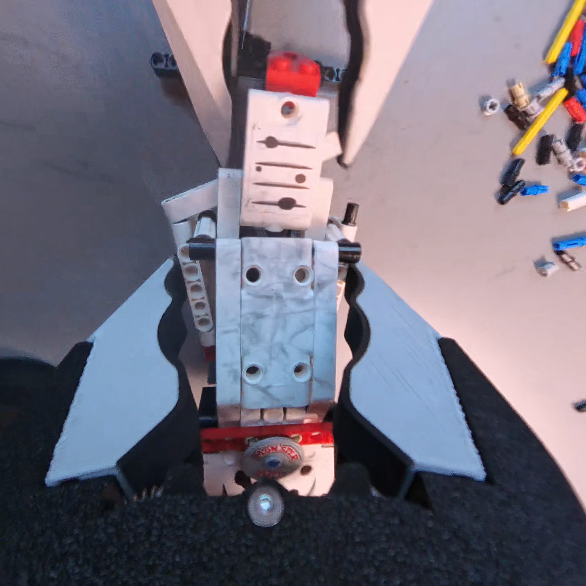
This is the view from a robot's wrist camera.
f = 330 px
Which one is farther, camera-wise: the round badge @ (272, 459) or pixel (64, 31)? Pixel (64, 31) is deeper.
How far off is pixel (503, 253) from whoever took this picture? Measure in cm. That's 21.0 centimetres.
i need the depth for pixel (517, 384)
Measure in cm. That's 23.2 centimetres.
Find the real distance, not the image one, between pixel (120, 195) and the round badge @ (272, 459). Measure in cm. Straight line: 14.7 centimetres.
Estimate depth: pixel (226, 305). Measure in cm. About 10.4 centimetres.
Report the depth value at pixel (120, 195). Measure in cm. About 16.6 centimetres from the camera.
